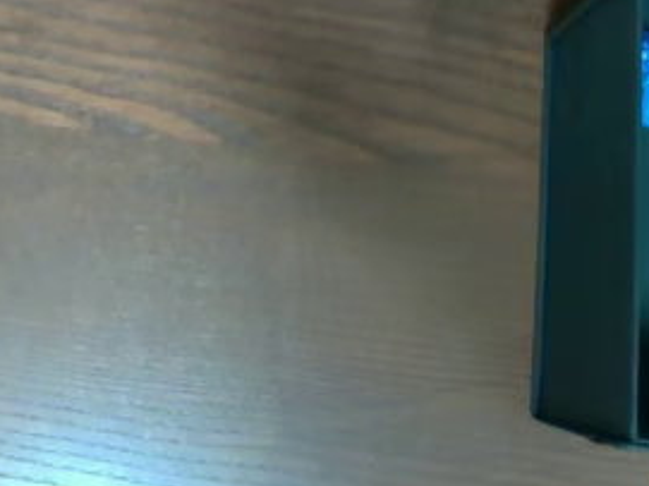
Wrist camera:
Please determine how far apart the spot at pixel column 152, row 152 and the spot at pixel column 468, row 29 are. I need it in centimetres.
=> The distance is about 16.0 centimetres.
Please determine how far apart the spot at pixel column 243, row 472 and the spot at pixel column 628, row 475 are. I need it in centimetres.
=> The distance is about 17.4 centimetres.
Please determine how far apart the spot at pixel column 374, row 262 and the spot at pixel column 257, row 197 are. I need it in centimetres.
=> The distance is about 6.0 centimetres.
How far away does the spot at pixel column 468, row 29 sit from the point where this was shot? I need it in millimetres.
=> It's roughly 370 millimetres from the lens.
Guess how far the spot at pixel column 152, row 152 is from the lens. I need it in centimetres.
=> About 34.6 centimetres.
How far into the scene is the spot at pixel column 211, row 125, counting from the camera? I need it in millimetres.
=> 350 millimetres or so.
